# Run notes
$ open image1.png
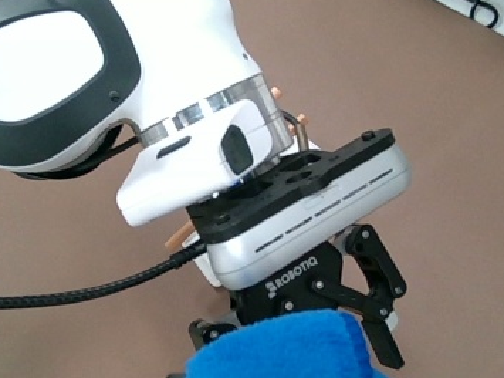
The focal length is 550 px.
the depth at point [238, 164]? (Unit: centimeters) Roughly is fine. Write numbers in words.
Thirty-one centimetres
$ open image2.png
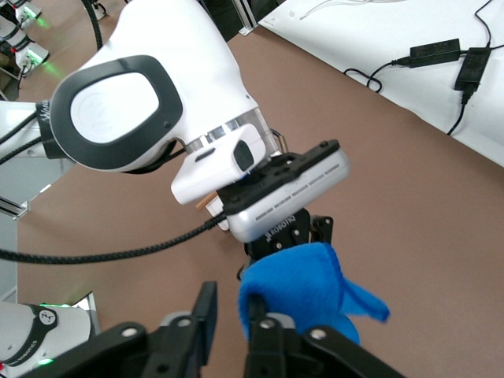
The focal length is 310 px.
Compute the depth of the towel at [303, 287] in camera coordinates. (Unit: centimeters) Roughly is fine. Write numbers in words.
Fifteen centimetres
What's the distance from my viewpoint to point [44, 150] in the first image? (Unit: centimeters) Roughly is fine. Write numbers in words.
Twenty-nine centimetres
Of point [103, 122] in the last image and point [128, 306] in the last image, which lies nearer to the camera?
Point [103, 122] in the last image
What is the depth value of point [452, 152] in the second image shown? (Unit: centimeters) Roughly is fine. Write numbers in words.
Sixty-three centimetres
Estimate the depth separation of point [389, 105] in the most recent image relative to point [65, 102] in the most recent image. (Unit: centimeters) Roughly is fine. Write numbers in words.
Fifty centimetres
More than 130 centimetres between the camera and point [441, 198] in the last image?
No
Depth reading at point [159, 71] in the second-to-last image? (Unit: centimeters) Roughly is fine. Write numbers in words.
Thirty-one centimetres
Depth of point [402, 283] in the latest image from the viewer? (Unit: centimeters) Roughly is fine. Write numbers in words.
Fifty-five centimetres
